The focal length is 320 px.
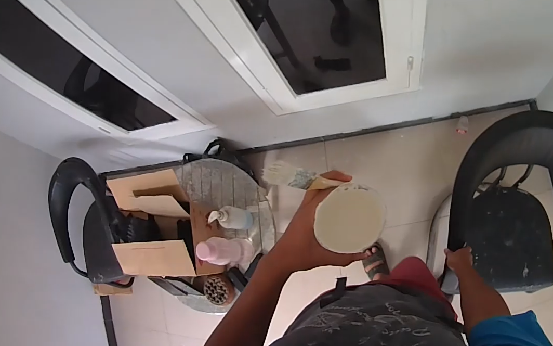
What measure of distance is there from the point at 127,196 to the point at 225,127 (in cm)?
59.1

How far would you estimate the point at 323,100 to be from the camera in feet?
4.06

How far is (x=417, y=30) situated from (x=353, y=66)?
97.2 cm

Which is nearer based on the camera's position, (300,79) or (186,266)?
(186,266)

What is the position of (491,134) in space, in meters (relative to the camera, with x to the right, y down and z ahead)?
(0.622, -0.097, 0.776)

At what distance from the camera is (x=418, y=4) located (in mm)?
683

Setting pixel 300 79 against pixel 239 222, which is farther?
pixel 300 79

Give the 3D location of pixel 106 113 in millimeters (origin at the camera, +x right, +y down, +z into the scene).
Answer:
(-1094, -313, 1796)

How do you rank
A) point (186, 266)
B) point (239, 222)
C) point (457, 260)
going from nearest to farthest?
point (457, 260) < point (186, 266) < point (239, 222)

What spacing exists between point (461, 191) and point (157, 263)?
3.088ft

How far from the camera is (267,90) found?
1141 mm

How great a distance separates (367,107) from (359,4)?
2.864ft

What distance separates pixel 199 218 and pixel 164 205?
0.400ft

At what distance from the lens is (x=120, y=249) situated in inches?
38.73

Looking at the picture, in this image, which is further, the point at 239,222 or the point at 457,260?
the point at 239,222

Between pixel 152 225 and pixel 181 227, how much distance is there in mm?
131

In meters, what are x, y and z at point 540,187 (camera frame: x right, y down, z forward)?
(1.313, 0.134, 1.224)

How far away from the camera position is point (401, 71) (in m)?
1.01

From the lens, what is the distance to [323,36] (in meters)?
1.78

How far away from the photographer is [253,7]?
135.6cm

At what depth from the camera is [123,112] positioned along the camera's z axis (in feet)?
6.17

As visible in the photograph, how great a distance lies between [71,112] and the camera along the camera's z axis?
119.1cm

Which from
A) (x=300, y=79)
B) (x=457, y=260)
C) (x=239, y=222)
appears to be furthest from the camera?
(x=300, y=79)
